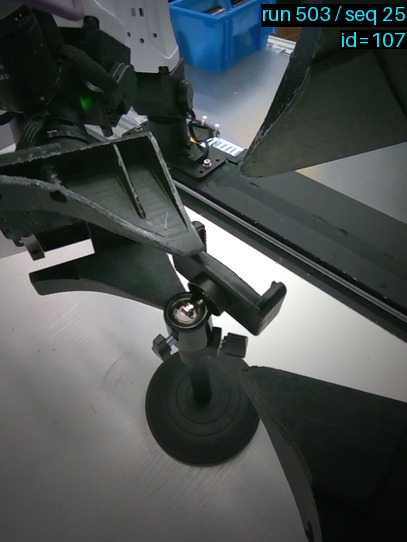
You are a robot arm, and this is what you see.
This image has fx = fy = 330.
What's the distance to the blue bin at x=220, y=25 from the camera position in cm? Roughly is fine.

67 cm

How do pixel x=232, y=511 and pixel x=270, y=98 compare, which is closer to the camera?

pixel x=232, y=511

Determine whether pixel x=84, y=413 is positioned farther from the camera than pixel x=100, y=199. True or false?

true

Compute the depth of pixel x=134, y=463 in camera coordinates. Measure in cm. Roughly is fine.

29 cm

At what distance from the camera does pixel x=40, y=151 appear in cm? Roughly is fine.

18 cm

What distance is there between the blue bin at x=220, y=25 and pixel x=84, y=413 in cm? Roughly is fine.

74 cm

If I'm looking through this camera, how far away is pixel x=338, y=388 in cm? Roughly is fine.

12 cm

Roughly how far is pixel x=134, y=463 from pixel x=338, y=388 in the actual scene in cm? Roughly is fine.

24 cm

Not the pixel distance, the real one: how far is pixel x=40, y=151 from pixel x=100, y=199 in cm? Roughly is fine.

4 cm

